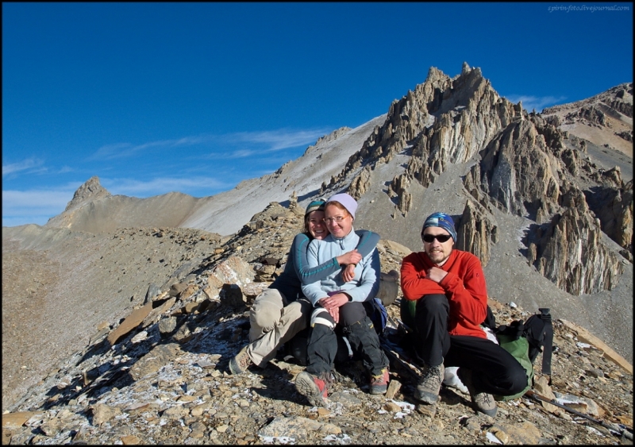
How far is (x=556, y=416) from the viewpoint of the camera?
178 inches

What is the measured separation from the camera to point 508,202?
6506 centimetres

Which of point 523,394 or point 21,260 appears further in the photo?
point 21,260

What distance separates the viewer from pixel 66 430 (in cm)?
389

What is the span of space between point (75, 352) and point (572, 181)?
242ft

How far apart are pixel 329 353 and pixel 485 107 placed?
81.0m

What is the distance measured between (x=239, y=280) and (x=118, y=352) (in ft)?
9.83

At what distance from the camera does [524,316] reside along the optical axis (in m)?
10.7

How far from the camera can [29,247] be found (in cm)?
3806

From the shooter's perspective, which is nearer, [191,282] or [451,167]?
[191,282]

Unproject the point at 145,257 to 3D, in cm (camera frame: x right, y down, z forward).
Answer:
(-1025, 204, 2425)

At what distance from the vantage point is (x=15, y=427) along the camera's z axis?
14.7 feet

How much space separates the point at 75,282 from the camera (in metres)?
25.0

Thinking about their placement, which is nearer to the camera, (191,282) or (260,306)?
(260,306)

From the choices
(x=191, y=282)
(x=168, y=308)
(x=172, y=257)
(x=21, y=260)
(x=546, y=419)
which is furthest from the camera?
(x=21, y=260)

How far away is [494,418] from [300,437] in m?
2.06

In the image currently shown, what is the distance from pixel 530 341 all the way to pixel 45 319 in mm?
22286

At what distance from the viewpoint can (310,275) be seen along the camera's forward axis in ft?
15.7

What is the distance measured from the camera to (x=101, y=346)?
10.9 m

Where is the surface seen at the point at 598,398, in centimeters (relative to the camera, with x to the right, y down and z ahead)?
(415, 258, 600)

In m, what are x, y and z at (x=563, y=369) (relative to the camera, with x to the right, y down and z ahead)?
(4.21, 2.51, 6.98)

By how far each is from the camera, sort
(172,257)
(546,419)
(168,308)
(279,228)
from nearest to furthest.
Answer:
1. (546,419)
2. (168,308)
3. (279,228)
4. (172,257)

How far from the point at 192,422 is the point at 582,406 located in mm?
4495
